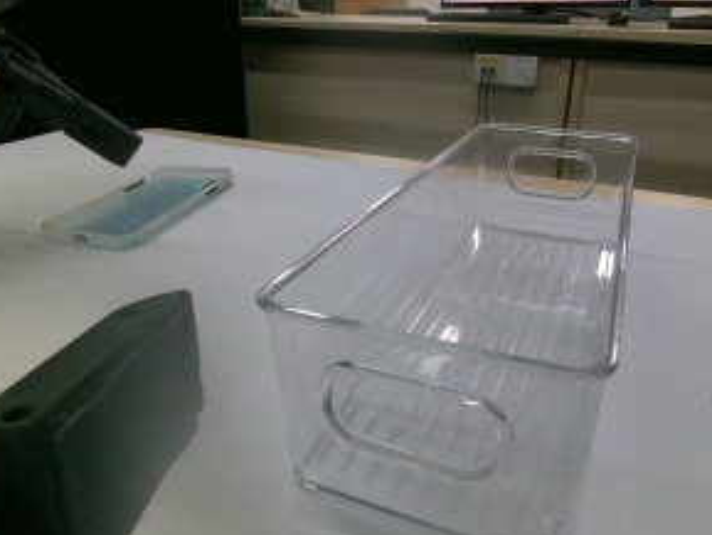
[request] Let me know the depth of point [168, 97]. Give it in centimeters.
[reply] Around 140.3 cm.
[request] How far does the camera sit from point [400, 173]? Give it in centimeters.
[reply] Approximately 49.7 cm.
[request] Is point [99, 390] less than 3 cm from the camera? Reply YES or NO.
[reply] NO
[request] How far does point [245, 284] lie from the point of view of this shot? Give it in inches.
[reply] 12.7 in, roughly.
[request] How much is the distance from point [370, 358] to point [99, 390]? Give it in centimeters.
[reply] It comes to 9.1 cm.
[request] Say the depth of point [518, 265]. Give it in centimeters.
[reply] Close to 32.5 cm.
